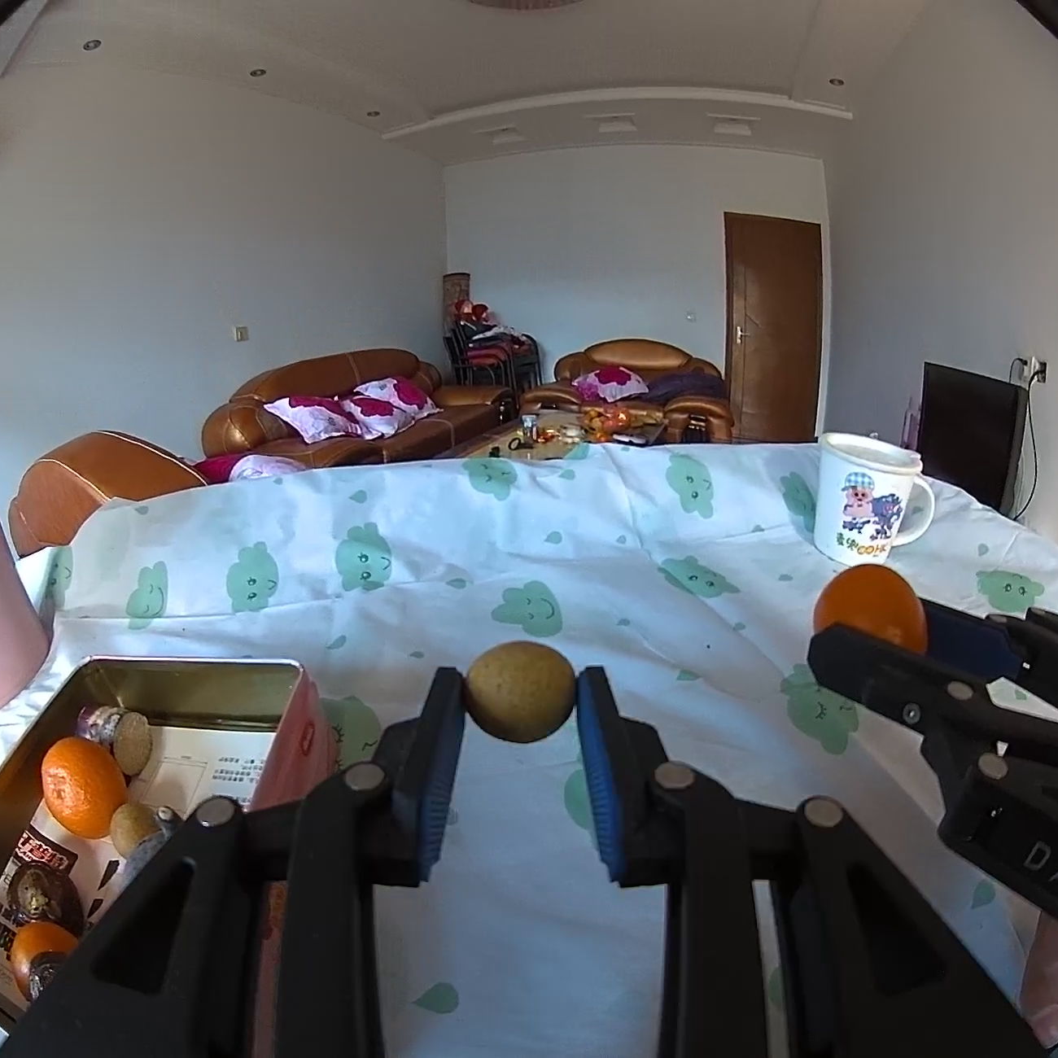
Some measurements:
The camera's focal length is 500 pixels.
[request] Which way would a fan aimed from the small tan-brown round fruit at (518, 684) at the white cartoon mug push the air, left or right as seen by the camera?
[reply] right
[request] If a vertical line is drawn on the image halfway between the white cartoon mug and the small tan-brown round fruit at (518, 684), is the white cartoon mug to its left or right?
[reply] right
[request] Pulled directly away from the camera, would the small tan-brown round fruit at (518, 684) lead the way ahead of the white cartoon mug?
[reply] no
